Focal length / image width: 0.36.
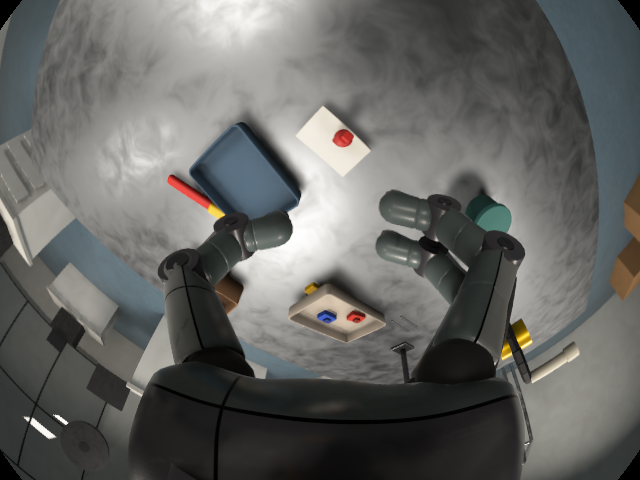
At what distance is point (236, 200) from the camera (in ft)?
1.108

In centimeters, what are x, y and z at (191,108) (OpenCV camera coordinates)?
(-18.2, -18.7, 25.5)

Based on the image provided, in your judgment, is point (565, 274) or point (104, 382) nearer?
point (565, 274)

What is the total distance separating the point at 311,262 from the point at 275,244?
0.977ft

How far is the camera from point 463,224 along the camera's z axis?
76 mm

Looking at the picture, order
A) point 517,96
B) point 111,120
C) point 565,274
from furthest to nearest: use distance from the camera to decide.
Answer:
1. point 565,274
2. point 111,120
3. point 517,96

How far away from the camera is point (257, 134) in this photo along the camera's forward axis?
0.279 m

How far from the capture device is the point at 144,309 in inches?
87.70

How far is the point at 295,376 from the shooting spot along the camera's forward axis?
9.168ft

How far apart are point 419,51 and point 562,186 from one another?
373mm

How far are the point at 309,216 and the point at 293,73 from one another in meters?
0.207

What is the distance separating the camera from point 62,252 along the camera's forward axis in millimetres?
1872

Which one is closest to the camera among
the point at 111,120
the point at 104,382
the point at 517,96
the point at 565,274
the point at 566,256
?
the point at 517,96

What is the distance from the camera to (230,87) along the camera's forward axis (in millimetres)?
240

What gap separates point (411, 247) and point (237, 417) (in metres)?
0.100

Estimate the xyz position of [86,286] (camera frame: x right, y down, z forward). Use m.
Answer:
(-3.376, 0.672, 2.056)

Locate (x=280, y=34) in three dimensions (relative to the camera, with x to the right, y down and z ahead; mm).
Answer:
(-48, -249, 198)

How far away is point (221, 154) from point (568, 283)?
952 millimetres

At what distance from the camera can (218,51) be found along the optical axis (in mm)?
208

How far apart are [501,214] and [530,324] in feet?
2.044

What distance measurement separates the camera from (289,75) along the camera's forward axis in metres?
0.231

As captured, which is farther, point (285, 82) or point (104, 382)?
point (104, 382)
